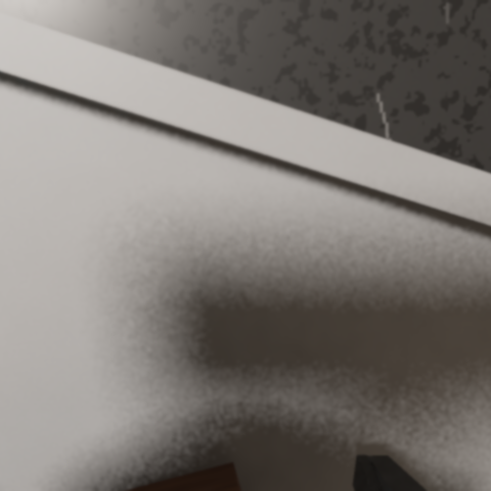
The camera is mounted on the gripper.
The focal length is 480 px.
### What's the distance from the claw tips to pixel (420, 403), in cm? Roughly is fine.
6 centimeters

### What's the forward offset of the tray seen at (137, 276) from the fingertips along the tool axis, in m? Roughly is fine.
0.01 meters

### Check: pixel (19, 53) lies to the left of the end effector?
yes

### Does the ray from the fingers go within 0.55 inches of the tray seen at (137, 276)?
no

